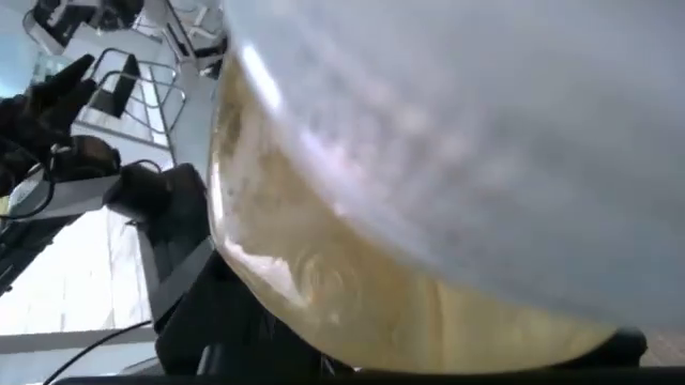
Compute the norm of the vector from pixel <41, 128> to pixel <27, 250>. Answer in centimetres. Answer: 22.6cm.
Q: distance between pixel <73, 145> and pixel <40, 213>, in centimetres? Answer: 12.0cm.
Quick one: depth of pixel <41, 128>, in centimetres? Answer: 53.0cm.
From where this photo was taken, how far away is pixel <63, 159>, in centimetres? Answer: 57.2cm.
